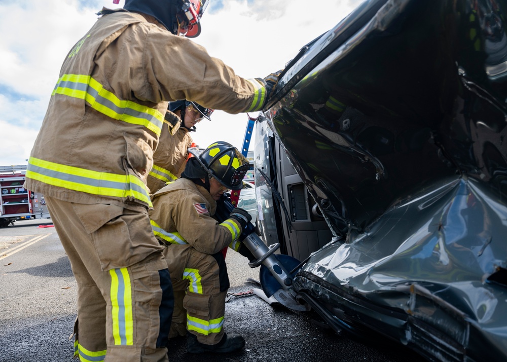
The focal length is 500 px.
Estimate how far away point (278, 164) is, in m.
2.775
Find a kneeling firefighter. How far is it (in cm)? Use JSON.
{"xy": [201, 244], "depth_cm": 264.5}
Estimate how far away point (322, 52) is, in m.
1.811
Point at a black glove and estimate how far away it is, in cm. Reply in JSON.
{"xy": [270, 83], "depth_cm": 212.2}
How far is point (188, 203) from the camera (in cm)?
265.8
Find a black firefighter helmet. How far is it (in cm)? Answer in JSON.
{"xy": [223, 163], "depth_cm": 285.9}
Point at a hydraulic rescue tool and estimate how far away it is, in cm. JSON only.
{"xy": [268, 262], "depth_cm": 268.1}
